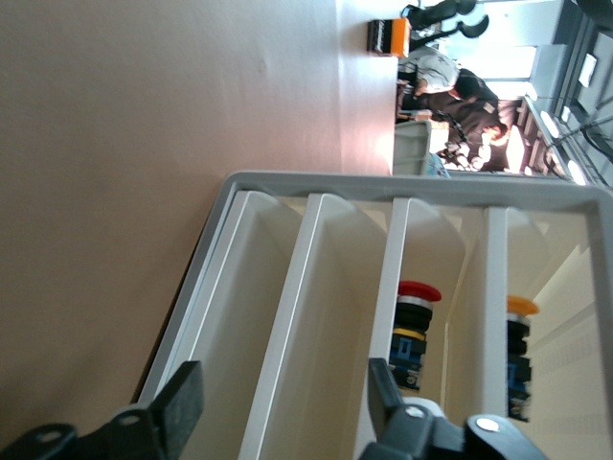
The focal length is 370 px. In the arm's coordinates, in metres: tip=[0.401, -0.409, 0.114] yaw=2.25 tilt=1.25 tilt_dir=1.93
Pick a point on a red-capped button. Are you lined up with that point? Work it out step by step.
Red-capped button: pixel (428, 292)
Where the gripper would land, going straight down: (78, 322)
Offset right in the image ≈ 0.139 m
Offset up in the image ≈ -0.028 m, after correcting for the viewing angle (in raw pixels, the point is above the landing spot)
Image right, in the arm's axes = (cos(yaw), sin(yaw)) = (cos(2.25), sin(2.25)) = (-0.628, 0.778)
Image up, in the arm's axes = (-sin(yaw), cos(yaw)) = (-0.778, -0.628)
Move = offset right × image right + offset up × image up = 0.139 × (-0.628, 0.778) + (-0.028) × (-0.778, -0.628) = (-0.066, 0.126) m
New position = tip + move = (0.401, -0.409) + (-0.066, 0.126) = (0.335, -0.283) m
Distance to move = √((-0.066)² + 0.126²) = 0.142 m
Lined up (within 0.02 m)? 0.142 ≥ 0.02, so no
